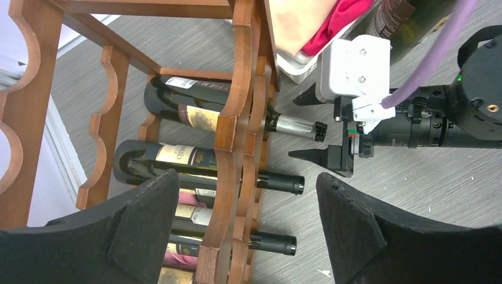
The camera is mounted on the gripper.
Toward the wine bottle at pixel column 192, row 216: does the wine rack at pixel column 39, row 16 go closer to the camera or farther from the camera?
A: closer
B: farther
B

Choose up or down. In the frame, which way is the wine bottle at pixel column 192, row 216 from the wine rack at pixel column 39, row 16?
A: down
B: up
A

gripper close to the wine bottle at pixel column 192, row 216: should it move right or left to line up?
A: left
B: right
A

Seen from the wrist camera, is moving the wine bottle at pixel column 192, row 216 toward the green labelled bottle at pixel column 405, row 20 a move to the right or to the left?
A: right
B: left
A

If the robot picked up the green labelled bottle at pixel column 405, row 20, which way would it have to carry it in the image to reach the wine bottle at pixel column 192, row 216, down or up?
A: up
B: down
B

